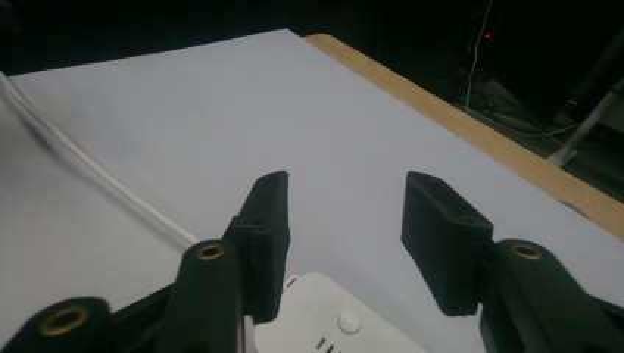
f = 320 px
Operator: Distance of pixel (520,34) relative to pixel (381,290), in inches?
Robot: ~76.6 in
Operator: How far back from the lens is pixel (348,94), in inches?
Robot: ~18.9 in
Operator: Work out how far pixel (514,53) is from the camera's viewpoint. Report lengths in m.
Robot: ~1.724 m
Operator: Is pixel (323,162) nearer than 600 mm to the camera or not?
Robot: yes
